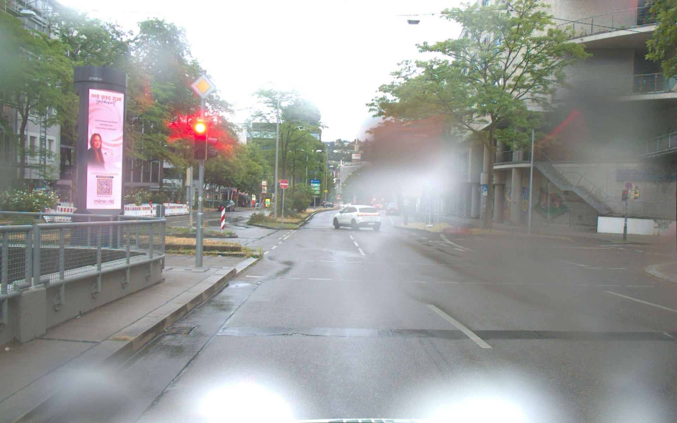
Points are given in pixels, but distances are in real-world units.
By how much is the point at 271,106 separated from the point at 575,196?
24405mm

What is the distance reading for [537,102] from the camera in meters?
37.5

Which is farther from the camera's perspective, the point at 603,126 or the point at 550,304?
the point at 603,126

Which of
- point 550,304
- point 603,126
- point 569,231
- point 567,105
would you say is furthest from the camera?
point 603,126

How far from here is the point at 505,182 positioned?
2080 inches

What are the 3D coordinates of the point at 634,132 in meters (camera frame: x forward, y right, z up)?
(46.20, 23.57, 5.83)

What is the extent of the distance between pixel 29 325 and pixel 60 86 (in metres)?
34.0

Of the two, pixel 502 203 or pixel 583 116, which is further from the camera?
pixel 502 203

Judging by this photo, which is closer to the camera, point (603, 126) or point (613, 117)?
point (613, 117)

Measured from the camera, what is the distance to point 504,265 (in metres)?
16.6

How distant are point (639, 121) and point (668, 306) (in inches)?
1610

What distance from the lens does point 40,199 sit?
116 ft

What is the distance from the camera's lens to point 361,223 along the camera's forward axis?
3669cm

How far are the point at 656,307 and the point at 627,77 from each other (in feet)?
123

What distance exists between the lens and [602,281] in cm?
1301

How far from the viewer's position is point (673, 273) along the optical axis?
14719mm

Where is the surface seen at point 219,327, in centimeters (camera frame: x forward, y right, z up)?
(739, -162, -148)

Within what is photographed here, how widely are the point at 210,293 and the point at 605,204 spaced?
3669 centimetres

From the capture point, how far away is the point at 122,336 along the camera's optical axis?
20.2 ft

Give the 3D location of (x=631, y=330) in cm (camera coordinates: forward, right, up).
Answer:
(745, 376, -153)

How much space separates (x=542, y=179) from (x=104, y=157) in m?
36.5

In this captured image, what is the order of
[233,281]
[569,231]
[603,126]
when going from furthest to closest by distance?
[603,126]
[569,231]
[233,281]

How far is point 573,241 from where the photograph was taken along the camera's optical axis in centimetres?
3017
